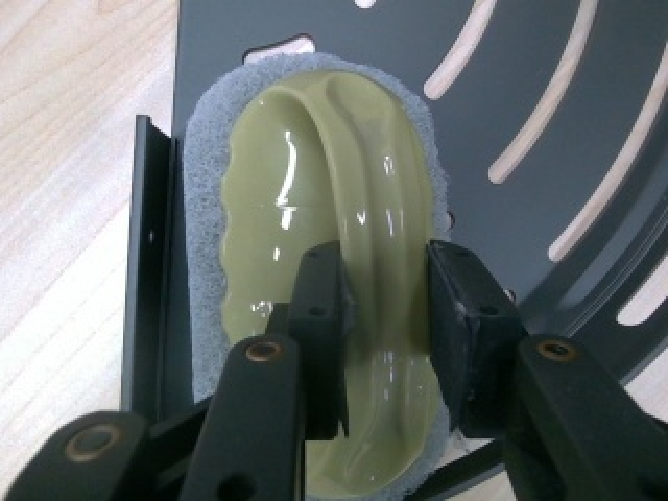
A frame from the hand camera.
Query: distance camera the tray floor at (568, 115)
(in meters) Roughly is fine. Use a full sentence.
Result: From where the picture was taken, the tray floor at (568, 115) is about 0.17 metres away.
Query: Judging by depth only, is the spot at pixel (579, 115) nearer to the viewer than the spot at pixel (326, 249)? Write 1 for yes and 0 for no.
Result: 0
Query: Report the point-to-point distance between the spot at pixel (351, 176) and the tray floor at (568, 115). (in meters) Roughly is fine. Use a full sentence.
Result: A string stretched from the spot at pixel (351, 176) to the tray floor at (568, 115) would measure 0.12 metres.
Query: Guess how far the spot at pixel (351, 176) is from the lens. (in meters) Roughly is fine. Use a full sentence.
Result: The spot at pixel (351, 176) sits 0.10 metres from the camera.
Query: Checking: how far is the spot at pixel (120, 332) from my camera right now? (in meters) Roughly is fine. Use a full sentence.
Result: The depth of the spot at pixel (120, 332) is 0.16 metres.
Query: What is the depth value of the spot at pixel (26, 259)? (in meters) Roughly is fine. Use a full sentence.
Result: In this image, the depth of the spot at pixel (26, 259) is roughly 0.15 metres.
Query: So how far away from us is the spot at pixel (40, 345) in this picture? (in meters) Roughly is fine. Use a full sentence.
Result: The spot at pixel (40, 345) lies at roughly 0.16 metres from the camera.
